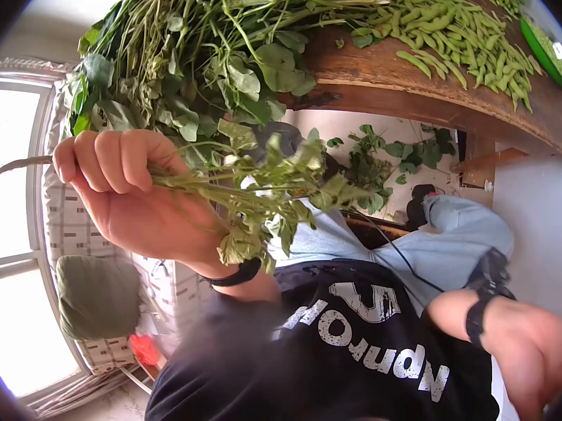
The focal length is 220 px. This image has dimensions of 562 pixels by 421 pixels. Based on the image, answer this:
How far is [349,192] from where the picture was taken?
0.757ft

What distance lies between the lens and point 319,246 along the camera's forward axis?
1.441 ft

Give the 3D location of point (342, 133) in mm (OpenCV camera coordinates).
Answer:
(298, -380, 980)

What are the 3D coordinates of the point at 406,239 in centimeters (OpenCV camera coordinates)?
(32.1, 7.5, 48.2)

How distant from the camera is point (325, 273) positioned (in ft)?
1.262

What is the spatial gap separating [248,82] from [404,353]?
351mm

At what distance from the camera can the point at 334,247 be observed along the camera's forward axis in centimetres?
43.8

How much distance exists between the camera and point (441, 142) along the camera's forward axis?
0.829 meters

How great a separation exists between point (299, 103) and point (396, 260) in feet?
1.313

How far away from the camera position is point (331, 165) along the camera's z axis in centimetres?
101.5

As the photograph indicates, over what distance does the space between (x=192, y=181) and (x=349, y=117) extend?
3.382ft

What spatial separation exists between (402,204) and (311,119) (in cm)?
62.7

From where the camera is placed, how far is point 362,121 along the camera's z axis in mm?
943

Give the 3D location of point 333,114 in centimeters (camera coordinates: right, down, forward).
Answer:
(26.4, -48.6, 99.1)

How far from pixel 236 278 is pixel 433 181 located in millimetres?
1055

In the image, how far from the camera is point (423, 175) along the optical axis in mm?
892

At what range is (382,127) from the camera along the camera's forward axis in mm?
920
